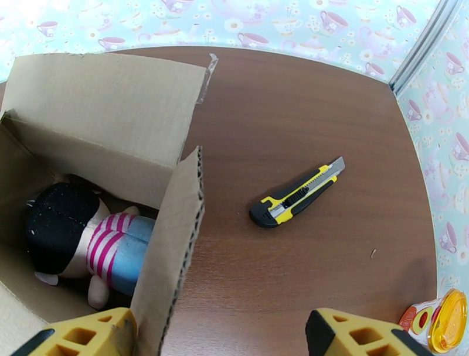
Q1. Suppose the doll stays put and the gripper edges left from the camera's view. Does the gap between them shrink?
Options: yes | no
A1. yes

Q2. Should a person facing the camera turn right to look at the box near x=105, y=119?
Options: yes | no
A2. yes

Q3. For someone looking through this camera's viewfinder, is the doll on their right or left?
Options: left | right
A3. left

